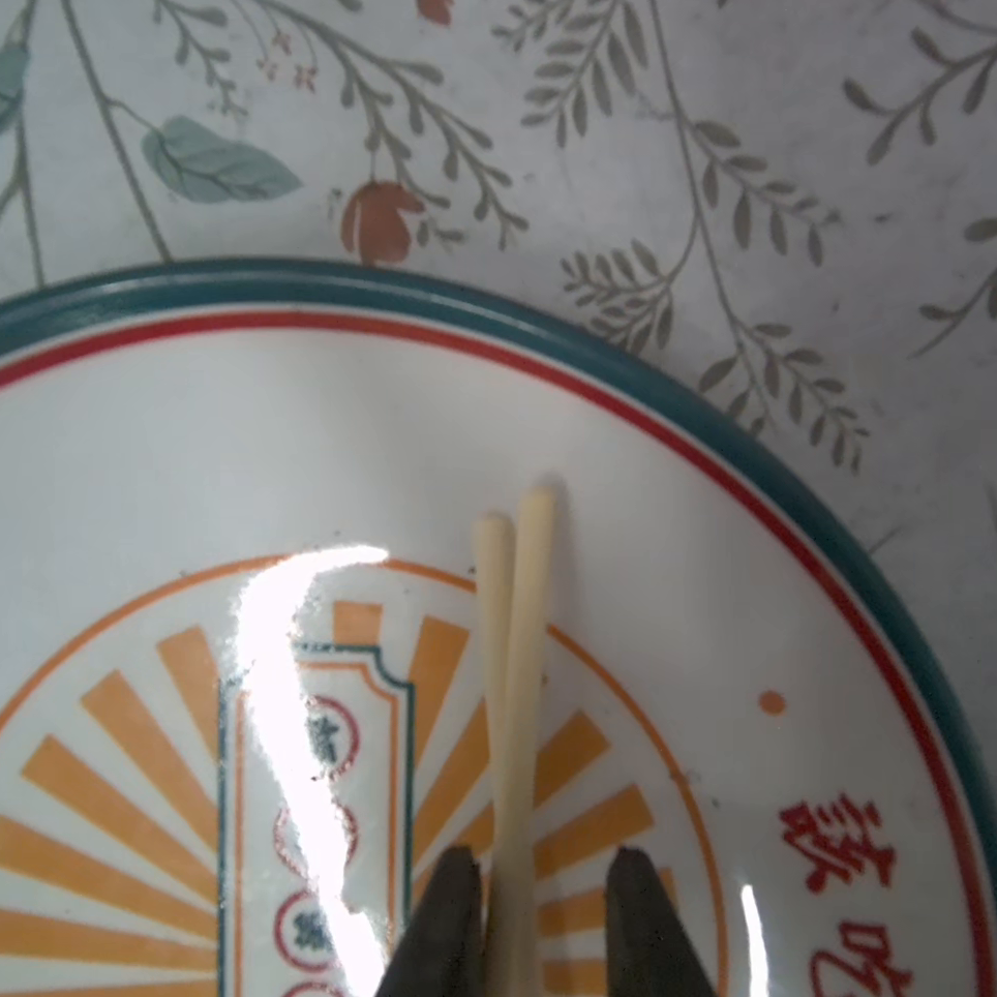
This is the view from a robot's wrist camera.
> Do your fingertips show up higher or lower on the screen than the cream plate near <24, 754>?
lower
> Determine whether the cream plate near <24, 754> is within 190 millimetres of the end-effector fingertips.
yes
